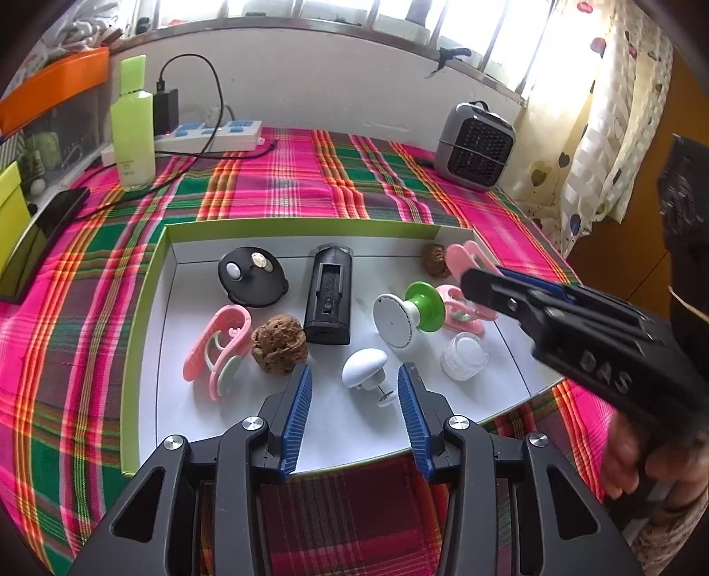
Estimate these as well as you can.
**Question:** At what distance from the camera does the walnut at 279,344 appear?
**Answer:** 12.3 cm.

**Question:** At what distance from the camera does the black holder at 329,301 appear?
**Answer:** 15.0 cm.

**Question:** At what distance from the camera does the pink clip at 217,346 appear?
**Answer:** 12.3 cm.

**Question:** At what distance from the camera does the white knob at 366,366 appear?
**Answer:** 12.7 cm.

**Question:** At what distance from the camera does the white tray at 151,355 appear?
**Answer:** 11.1 cm.

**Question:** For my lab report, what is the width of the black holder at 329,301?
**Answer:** 2.4 cm.

